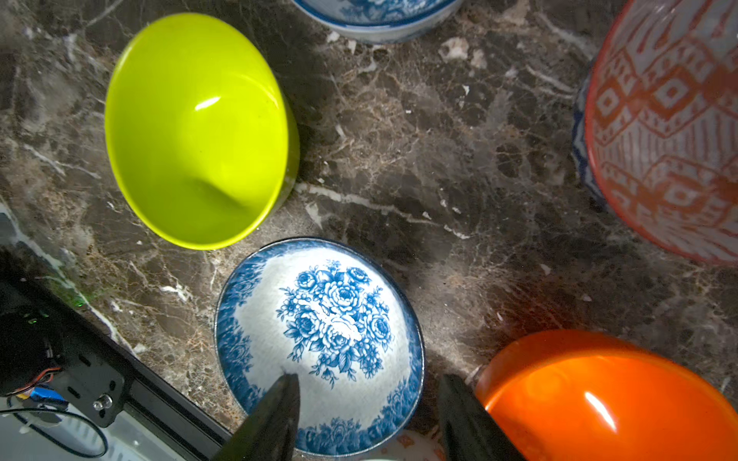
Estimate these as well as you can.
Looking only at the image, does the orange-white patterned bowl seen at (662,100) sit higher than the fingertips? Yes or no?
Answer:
yes
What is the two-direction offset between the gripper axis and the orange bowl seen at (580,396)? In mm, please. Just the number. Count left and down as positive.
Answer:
[-132, 65]
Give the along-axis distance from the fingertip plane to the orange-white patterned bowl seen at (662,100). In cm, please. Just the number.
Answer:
8.3
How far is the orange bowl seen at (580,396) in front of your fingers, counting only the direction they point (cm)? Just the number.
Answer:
4.0
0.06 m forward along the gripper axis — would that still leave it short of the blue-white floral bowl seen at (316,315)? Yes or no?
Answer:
yes
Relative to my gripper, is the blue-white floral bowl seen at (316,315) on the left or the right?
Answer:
left
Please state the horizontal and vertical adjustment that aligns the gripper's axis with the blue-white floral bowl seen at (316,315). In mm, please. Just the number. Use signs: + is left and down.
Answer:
[35, 40]
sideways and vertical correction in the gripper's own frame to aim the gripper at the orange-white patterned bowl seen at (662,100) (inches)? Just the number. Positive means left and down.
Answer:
[-5.8, -3.4]
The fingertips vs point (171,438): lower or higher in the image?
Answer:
higher
